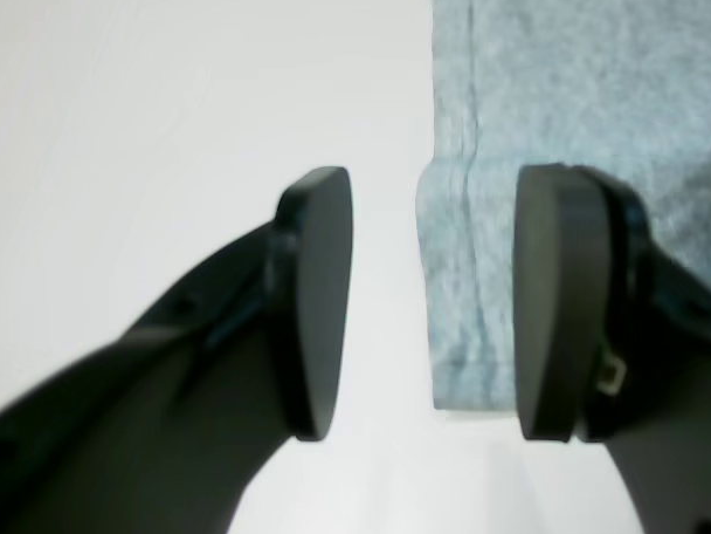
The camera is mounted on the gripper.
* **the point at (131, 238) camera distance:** 30 centimeters
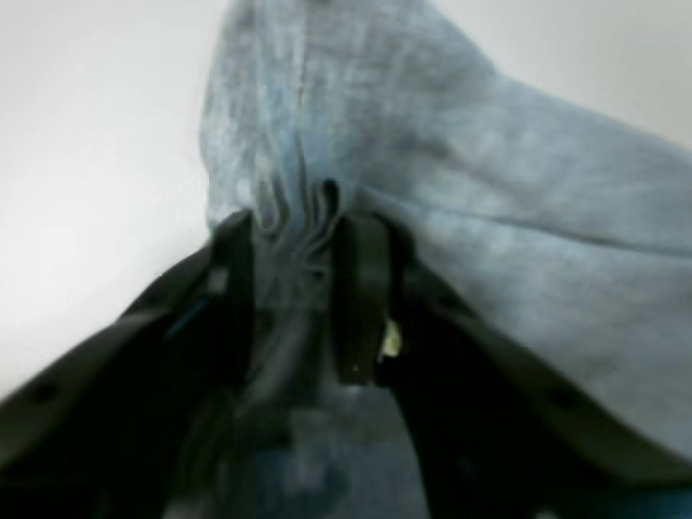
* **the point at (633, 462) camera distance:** 5 centimeters
